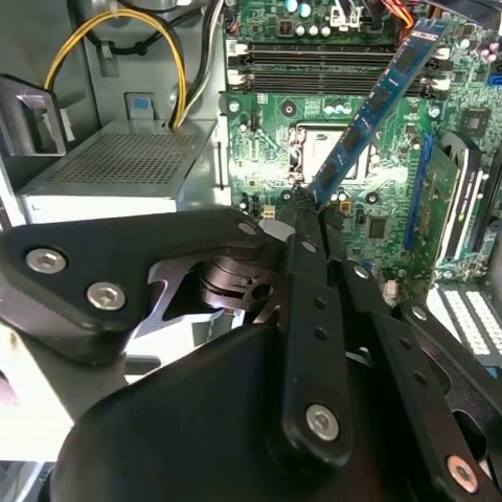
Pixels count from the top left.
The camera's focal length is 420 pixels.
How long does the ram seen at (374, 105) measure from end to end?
Approximately 7.9 cm.
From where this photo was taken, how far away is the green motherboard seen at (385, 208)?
Approximately 36.7 cm.
